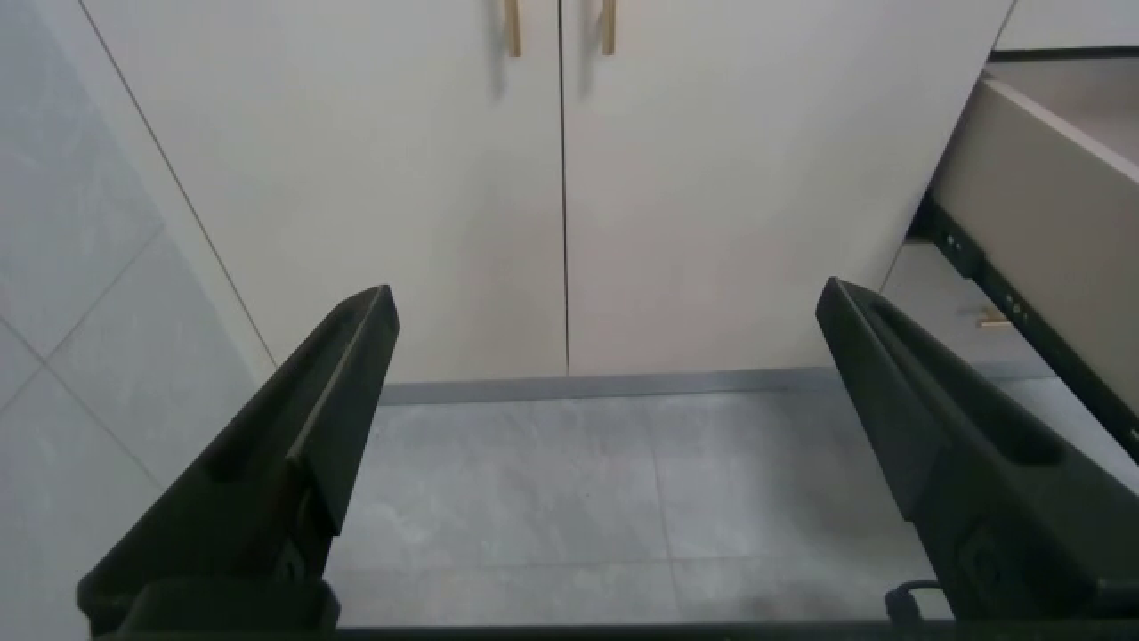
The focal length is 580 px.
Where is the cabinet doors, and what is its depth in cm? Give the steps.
Location: (570, 178)
Endpoints: (566, 187), (924, 187)
Size in the image = 924 - 566 = 358 px
Real size: about 41.4 cm
Distance from the camera = focal length * real size / size in the image = 580 * 41.4 / 358 = 67.1 cm
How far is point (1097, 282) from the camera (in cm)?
47.4
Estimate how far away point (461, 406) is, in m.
0.98
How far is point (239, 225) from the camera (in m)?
0.64
